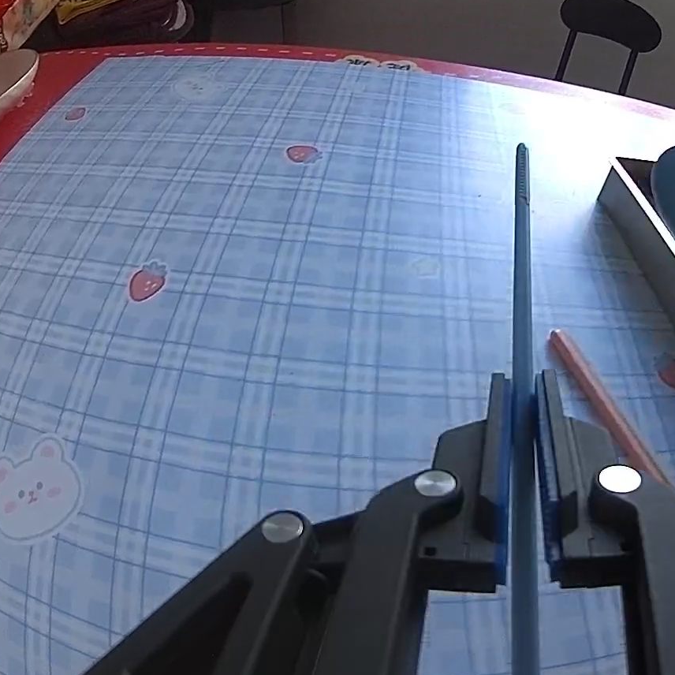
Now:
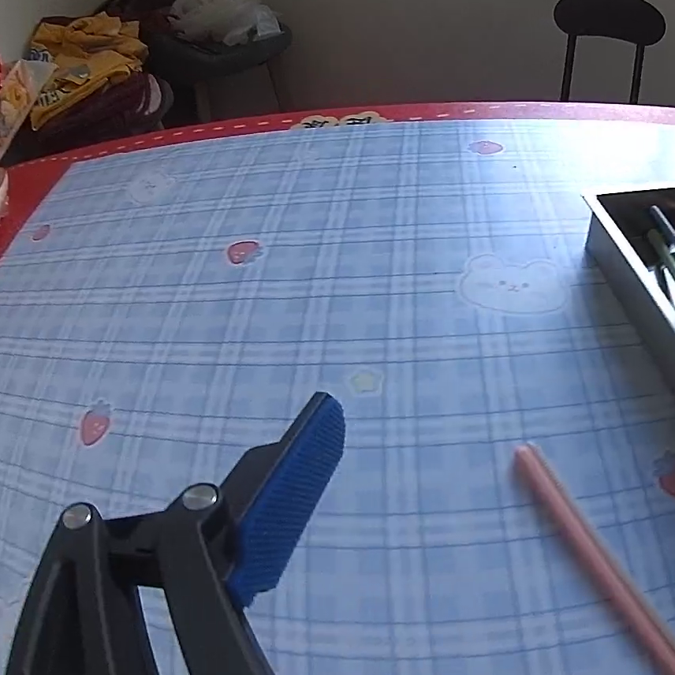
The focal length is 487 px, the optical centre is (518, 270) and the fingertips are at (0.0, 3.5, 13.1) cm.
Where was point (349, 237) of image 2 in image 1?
[402, 157]
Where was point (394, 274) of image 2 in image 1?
[444, 190]
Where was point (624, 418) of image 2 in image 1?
[630, 323]
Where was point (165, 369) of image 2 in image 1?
[229, 239]
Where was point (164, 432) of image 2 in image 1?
[229, 291]
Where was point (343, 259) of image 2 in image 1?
[398, 173]
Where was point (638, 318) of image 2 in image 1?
[643, 255]
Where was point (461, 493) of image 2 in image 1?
[508, 359]
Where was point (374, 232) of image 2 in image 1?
[424, 156]
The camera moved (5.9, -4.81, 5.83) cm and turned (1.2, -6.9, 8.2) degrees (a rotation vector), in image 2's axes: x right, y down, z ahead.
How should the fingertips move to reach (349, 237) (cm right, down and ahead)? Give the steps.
In image 1: (402, 157)
Lens distortion: small
Corrected for the turn = (402, 157) rotated by (-1.2, 6.9, -8.2) degrees = (449, 183)
Parallax in x = 449 - 349 = 100 px
Pixels from centre = 449 - 518 = -69 px
Depth = (focal length · move right - pixels from centre · move ahead) / parallax = (487 · 5.9 - (-69) · 5.83) / 100 = (2873.3 - (-402.27)) / 100 = 3275.57 / 100 = 32.8 cm
Right of the camera ≈ -11.9 cm
Down from the camera ≈ -2.3 cm
From the fingertips = (right, down, depth) - fingertips = (-11.9, -2.3, 32.8) - (0.0, 3.5, 13.1) = (-11.9, -5.8, 19.7) cm
Between the fingers? no
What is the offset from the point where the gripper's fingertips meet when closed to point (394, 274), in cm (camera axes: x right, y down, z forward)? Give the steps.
In image 1: (444, 190)
Lens distortion: small
Corrected for the turn = (444, 190) rotated by (-1.2, 6.9, -8.2) degrees = (493, 208)
Parallax in x = 493 - 394 = 99 px
Pixels from centre = 493 - 518 = -25 px
Depth = (focal length · move right - pixels from centre · move ahead) / parallax = (487 · 5.9 - (-25) · 5.83) / 99 = (2873.3 - (-145.75)) / 99 = 3019.05 / 99 = 30.5 cm
Right of the camera ≈ -8.0 cm
Down from the camera ≈ 0.3 cm
From the fingertips = (right, down, depth) - fingertips = (-8.0, 0.3, 30.5) - (0.0, 3.5, 13.1) = (-8.0, -3.2, 17.4) cm
Between the fingers? no
